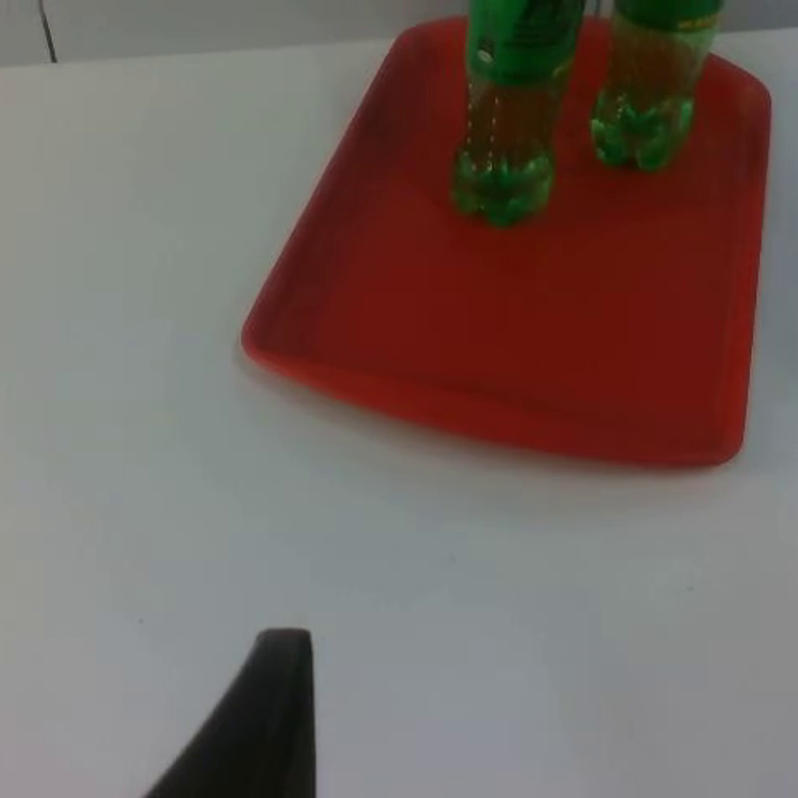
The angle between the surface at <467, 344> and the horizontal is 0°.
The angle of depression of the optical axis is 49°.
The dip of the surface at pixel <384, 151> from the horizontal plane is 20°.
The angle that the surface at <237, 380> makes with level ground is 0°.
